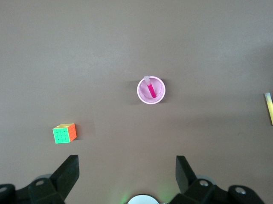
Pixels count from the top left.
90 cm forward along the gripper axis — would that still leave it short of the pale pink cup at <159, 96>? Answer yes or no. -> No.
how far to the magenta-pink marker at <150, 88> from gripper tips in each direction
Report lengths in cm. -> 5.2 cm to the right, then 7.9 cm up, then 40.3 cm forward.
How far do the fingertips need to slide left or right to match up with the pale pink cup at <159, 96>? Report lengths in cm. -> 8.5 cm to the right.
In the gripper's own coordinates, how far up or down is the pale pink cup at <159, 96> from its approach axis? Report lengths in cm. -> 5.2 cm up.
